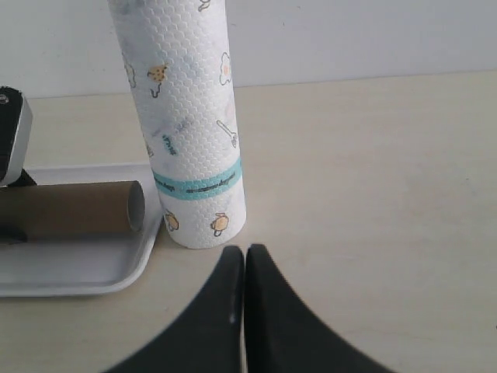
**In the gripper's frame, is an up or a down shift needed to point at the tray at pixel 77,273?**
down

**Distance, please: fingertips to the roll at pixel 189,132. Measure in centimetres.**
19

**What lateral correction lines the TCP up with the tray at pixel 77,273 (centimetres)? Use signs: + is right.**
-15

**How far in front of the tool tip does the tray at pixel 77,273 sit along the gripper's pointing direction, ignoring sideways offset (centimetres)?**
20

